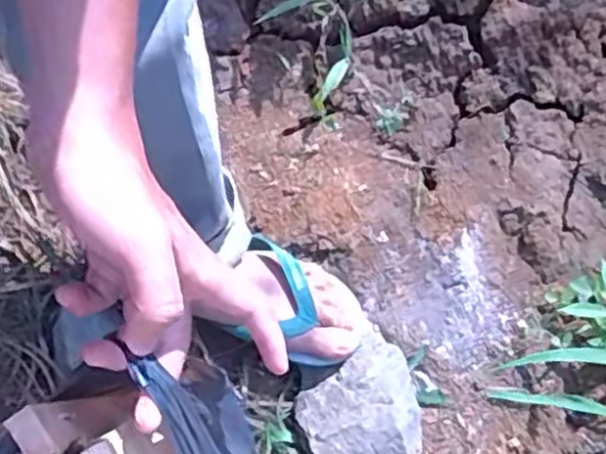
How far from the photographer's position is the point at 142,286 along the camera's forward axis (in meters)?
0.323

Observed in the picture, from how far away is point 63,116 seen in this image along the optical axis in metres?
0.333

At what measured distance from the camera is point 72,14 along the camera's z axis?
12.90 inches

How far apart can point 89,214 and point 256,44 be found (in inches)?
21.94

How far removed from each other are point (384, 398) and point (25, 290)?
36.6 centimetres

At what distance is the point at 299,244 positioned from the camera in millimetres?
776

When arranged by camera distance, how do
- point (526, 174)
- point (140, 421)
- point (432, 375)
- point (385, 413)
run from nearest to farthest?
point (140, 421), point (385, 413), point (432, 375), point (526, 174)

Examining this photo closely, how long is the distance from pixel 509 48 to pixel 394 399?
443 mm

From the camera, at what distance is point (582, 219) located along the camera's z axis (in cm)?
83.7

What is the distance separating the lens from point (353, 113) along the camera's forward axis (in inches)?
33.33

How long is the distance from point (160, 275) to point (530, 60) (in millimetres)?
656

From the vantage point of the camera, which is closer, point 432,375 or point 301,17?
point 432,375

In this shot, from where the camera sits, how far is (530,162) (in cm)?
83.6

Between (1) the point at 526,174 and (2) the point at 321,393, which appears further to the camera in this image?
(1) the point at 526,174

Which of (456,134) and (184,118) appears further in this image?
(456,134)

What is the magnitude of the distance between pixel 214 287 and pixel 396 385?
0.351m

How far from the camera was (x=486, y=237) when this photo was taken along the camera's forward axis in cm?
81.6

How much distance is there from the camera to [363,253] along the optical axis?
0.793 m

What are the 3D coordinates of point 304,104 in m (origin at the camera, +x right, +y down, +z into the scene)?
(0.004, -0.138, 0.837)

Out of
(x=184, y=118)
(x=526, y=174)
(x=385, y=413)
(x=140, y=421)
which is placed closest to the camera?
(x=140, y=421)

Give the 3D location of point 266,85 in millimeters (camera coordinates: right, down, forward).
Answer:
(-39, -159, 843)

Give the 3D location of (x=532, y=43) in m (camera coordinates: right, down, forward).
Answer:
(0.269, -0.215, 0.843)

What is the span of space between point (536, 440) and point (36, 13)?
1.996ft
